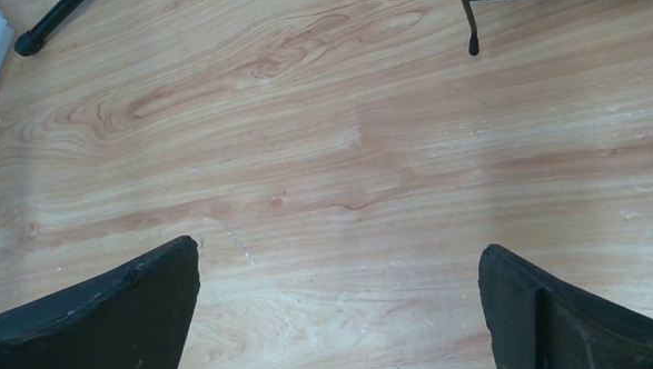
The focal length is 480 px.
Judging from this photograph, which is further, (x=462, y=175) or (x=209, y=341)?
(x=209, y=341)

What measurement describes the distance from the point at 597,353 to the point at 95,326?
3.51 inches

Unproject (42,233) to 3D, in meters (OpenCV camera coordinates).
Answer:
(-0.260, 0.046, 0.452)

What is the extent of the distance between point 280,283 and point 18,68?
1.252ft

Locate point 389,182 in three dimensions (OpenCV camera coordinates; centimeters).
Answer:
(4.0, -0.1, 29.3)

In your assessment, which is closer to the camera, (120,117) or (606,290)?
(606,290)

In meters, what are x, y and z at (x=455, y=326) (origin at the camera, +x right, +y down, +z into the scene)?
(0.073, 0.080, 0.264)

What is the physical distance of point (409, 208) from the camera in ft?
0.936

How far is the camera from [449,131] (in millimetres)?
279

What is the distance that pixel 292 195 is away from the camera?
0.327 meters

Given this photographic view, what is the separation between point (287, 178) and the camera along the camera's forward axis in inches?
13.00

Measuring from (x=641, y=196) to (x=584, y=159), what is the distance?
32mm

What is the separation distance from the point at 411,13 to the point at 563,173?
13.7 cm

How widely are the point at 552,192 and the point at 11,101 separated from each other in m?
0.514

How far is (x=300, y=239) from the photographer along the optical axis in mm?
319

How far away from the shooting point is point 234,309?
33.9 centimetres

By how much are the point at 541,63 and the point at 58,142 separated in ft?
1.373

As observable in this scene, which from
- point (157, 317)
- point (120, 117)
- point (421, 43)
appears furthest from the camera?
point (120, 117)

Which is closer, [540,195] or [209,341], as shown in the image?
[540,195]

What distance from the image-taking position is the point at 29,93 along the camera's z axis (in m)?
0.488

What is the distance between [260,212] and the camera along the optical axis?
0.337 meters

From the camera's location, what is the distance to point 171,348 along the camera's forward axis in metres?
0.128

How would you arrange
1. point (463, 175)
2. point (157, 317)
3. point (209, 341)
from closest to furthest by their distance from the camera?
point (157, 317) < point (463, 175) < point (209, 341)
